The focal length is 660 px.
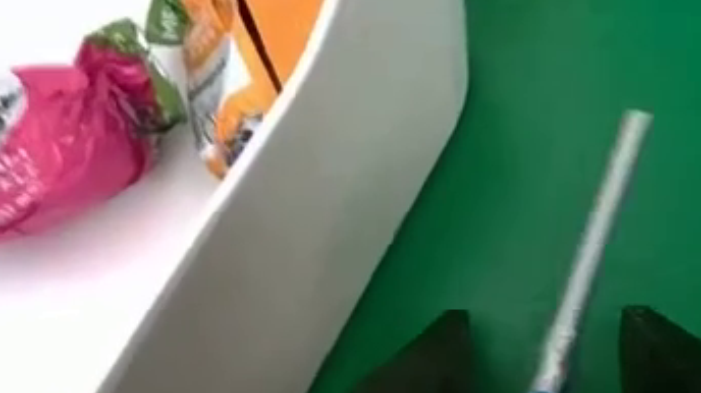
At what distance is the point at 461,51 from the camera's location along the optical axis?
0.362ft

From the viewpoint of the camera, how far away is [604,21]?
4.73 inches

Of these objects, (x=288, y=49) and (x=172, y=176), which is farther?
(x=172, y=176)

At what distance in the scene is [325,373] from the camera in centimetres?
11.6

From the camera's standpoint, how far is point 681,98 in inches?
4.38

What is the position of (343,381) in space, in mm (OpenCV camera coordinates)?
(-1, 32, 115)

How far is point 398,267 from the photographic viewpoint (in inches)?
4.66

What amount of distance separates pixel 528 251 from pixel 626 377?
28 mm

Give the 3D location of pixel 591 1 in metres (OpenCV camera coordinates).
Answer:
(0.046, -0.038, 0.122)

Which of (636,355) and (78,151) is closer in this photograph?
(636,355)

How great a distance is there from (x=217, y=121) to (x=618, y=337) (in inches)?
2.85

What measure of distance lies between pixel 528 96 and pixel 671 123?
2.6cm

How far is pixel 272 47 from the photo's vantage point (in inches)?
4.18

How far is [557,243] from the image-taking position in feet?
0.363

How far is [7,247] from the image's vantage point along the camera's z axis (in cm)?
13.6

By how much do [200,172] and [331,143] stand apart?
2.16 inches

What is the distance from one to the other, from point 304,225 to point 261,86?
3.1 cm

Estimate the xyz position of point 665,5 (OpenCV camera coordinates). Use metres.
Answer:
(0.059, -0.036, 0.117)

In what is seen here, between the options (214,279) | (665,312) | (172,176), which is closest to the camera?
(214,279)

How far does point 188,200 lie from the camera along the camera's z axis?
0.418ft

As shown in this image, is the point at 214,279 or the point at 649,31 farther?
the point at 649,31

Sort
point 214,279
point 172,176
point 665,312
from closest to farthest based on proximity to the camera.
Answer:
point 214,279
point 665,312
point 172,176

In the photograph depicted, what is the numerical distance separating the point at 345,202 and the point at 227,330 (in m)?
0.024
